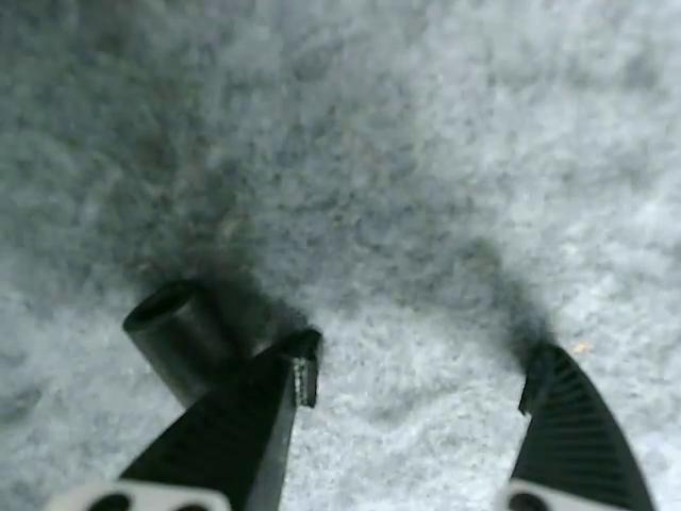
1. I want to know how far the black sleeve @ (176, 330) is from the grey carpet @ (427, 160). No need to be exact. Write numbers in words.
seven centimetres
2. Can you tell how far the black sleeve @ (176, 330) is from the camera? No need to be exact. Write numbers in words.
eleven centimetres
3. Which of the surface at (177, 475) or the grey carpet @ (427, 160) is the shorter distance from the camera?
the surface at (177, 475)
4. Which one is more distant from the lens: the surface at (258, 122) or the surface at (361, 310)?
the surface at (361, 310)
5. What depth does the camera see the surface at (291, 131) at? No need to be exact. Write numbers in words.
eleven centimetres
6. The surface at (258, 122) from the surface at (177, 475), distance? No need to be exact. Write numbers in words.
seven centimetres
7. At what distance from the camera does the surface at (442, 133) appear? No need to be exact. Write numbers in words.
ten centimetres
